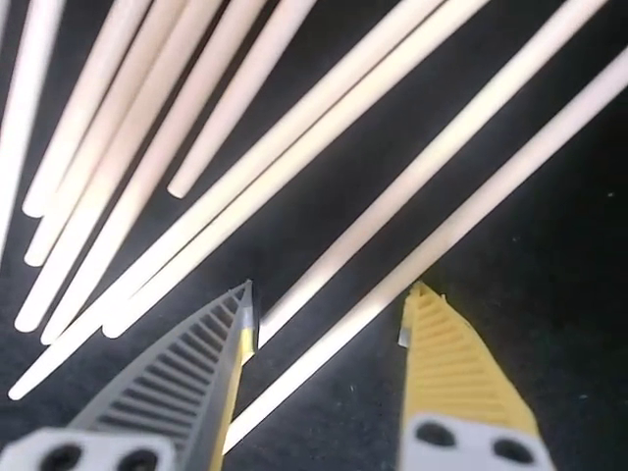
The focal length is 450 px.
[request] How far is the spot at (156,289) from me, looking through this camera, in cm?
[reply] 12.5cm
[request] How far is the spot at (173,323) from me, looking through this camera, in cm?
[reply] 13.1cm
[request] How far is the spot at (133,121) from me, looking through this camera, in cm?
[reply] 11.1cm
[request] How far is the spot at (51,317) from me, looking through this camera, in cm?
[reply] 13.5cm
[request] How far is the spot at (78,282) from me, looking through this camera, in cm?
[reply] 12.9cm
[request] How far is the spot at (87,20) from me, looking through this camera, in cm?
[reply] 10.5cm
